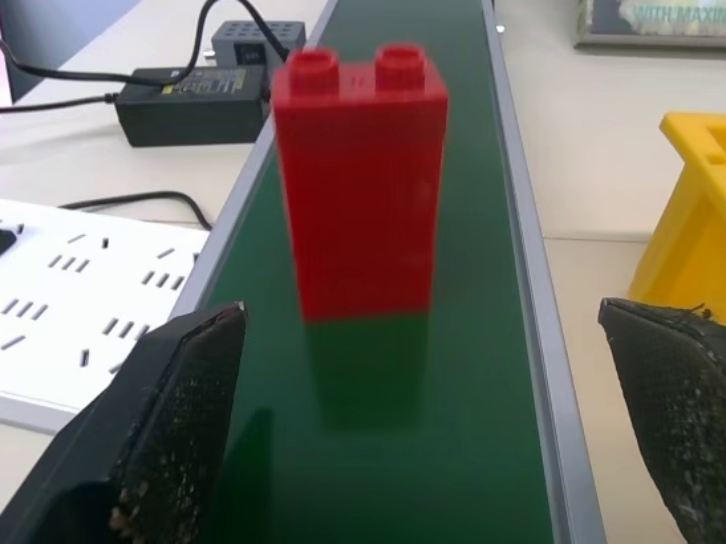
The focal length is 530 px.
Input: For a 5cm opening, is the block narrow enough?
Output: Yes.
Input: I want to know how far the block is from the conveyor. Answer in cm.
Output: 4.3cm.
